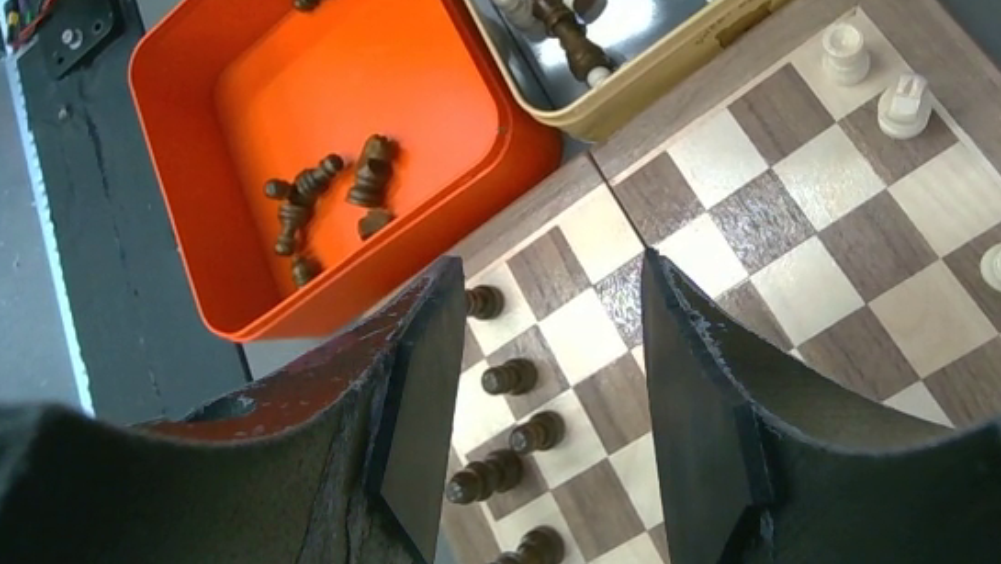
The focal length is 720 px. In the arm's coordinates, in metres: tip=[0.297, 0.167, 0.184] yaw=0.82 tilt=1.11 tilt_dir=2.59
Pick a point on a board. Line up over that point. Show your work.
Board: pixel (838, 236)
Where the gripper would land: (705, 299)
Error right in the picture ~ 0.055 m
Error up in the picture ~ 0.022 m
Picture right, in the arm's axes = (cos(yaw), sin(yaw)) = (cos(0.82), sin(0.82)) = (0.682, 0.731)
Picture up, in the arm's axes = (-sin(yaw), cos(yaw)) = (-0.731, 0.682)
Move = error right * picture right + error up * picture up = 0.055 * (0.682, 0.731) + 0.022 * (-0.731, 0.682) = (0.021, 0.055) m
Goal = tip + move = (0.297, 0.167) + (0.021, 0.055) = (0.318, 0.222) m
Distance to move = sqrt(0.021**2 + 0.055**2) = 0.059 m
Lined up already (within 0.02 m)? 0.059 >= 0.02, so no
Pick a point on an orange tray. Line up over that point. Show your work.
Orange tray: pixel (250, 87)
Where the gripper would land: (705, 299)
Error right in the picture ~ -0.269 m
Error up in the picture ~ 0.128 m
Picture right, in the arm's axes = (cos(yaw), sin(yaw)) = (cos(0.82), sin(0.82)) = (0.682, 0.731)
Picture up, in the arm's axes = (-sin(yaw), cos(yaw)) = (-0.731, 0.682)
Move = error right * picture right + error up * picture up = -0.269 * (0.682, 0.731) + 0.128 * (-0.731, 0.682) = (-0.277, -0.109) m
Goal = tip + move = (0.297, 0.167) + (-0.277, -0.109) = (0.020, 0.058) m
Distance to move = sqrt((-0.277)**2 + (-0.109)**2) = 0.298 m
Lined up already (within 0.02 m)? 0.298 >= 0.02, so no
